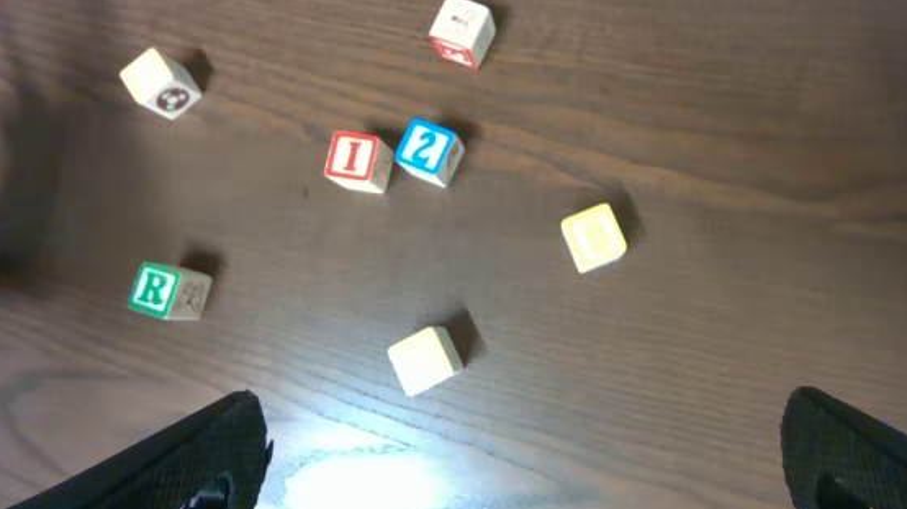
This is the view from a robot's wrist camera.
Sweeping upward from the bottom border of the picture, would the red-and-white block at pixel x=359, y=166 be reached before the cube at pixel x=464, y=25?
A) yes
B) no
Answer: A
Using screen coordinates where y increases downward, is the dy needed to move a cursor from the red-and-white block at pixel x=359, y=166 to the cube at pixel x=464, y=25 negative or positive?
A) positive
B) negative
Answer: B
